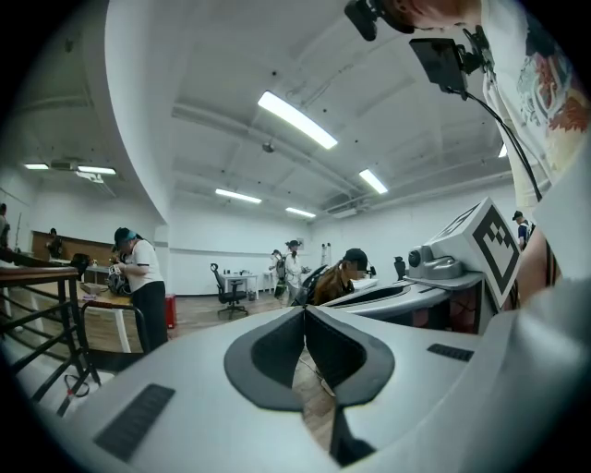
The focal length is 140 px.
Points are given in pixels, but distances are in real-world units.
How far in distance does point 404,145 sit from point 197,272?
6.93 meters

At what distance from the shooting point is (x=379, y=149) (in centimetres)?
285.9

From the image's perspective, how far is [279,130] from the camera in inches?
94.15

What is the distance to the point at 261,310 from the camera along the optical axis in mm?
3116

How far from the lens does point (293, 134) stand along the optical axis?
2.54 meters

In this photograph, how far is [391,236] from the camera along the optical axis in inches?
163.34

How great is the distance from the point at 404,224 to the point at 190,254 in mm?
6891

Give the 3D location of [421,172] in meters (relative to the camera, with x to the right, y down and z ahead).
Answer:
(3.605, -1.964, 3.228)

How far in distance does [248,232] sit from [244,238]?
30.9 cm

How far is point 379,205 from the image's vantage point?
13.816 ft

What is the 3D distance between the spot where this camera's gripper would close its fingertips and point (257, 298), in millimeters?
4723

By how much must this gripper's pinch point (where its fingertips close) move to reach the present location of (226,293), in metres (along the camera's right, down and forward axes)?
(-1.711, 1.222, 2.754)

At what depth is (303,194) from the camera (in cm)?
490.0

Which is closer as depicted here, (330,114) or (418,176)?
(330,114)

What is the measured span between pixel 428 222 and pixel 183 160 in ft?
22.77

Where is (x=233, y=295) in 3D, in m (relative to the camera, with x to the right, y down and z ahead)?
(-1.450, 1.228, 2.695)

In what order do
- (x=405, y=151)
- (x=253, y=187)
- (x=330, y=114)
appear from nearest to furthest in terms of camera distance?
(x=330, y=114) → (x=405, y=151) → (x=253, y=187)

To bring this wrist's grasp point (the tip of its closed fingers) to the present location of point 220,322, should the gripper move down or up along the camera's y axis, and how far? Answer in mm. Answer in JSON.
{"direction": "down", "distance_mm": 1578}

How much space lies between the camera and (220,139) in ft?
7.78

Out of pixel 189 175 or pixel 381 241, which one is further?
pixel 381 241

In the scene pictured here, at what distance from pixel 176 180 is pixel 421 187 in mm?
7168

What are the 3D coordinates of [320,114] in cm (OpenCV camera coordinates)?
(36.4, -231.6, 211.9)

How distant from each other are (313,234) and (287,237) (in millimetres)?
1364

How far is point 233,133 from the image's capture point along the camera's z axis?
6.988 feet

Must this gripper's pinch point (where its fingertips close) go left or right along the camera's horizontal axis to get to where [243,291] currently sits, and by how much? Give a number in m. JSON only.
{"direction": "left", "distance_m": 1.405}

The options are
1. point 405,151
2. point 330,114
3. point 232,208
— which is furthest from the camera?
point 232,208

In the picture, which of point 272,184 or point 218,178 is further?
point 272,184
